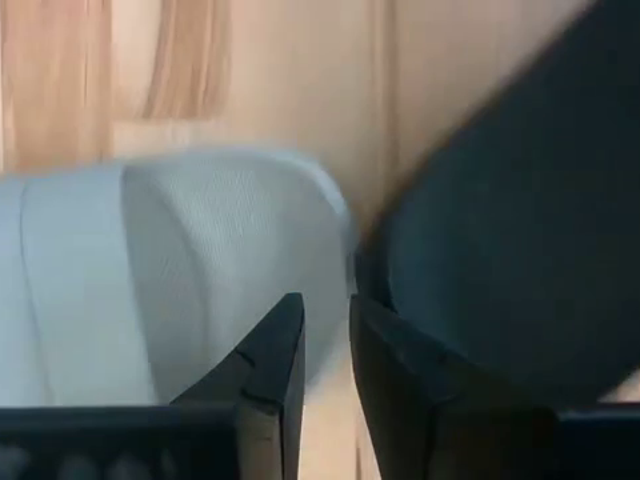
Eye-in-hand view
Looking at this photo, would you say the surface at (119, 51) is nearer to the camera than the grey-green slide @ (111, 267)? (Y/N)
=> N
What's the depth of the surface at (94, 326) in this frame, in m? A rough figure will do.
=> about 0.11 metres
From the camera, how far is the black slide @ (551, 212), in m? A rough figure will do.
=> about 0.13 metres
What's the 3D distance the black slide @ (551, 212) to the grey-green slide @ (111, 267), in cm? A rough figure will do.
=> about 12 centimetres
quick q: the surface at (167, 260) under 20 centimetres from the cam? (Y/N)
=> Y
